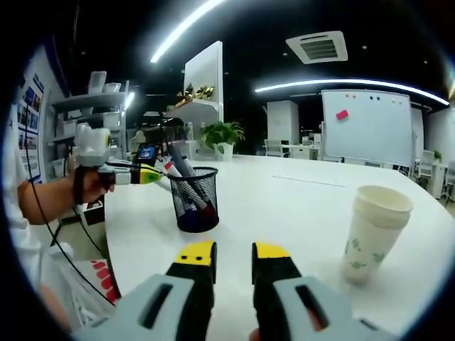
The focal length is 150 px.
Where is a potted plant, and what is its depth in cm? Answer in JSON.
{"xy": [220, 136], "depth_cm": 106.3}
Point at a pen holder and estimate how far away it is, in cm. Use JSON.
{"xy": [193, 192], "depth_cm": 22.0}
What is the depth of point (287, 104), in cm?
539.0
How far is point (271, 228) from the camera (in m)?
0.237
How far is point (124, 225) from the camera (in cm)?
22.9
